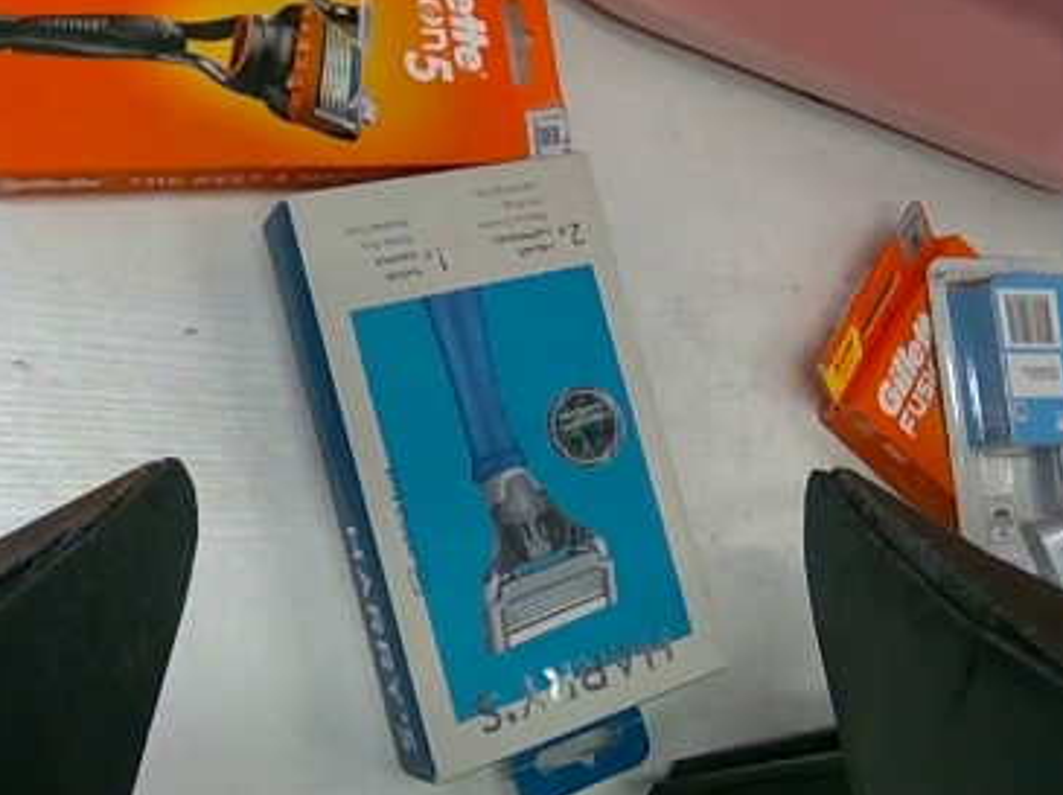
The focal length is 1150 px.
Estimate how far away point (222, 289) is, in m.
0.38
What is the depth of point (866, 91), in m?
0.48
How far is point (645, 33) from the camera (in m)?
0.47
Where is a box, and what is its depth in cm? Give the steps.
Pixel: (473, 368)
Edges: (426, 179), (566, 733)
Size in the image = sqrt((566 - 426)^2 + (733 - 179)^2) = 571 px
Actual size ≈ 18.6 cm
Distance = focal length * actual size / size in the image = 1150 * 18.6 / 571 = 37.5 cm
